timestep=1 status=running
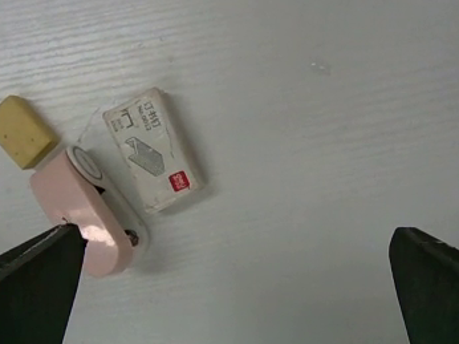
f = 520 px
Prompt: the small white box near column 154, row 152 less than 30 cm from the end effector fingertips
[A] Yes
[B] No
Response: A

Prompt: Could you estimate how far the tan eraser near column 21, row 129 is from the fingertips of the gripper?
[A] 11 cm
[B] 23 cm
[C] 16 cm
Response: C

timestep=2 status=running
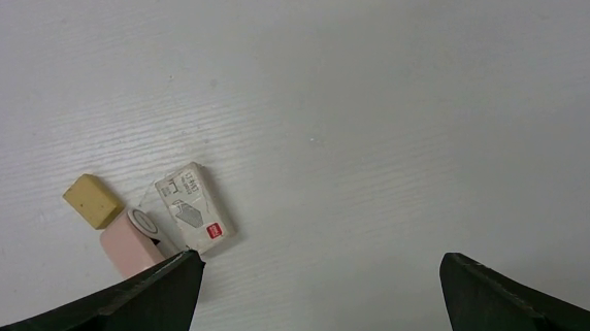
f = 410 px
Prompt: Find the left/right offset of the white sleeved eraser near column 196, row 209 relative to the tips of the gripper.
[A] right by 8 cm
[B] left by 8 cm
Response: B

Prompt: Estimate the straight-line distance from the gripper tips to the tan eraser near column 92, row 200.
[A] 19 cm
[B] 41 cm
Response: A

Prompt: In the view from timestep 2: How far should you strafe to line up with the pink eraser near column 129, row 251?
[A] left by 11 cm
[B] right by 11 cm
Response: A

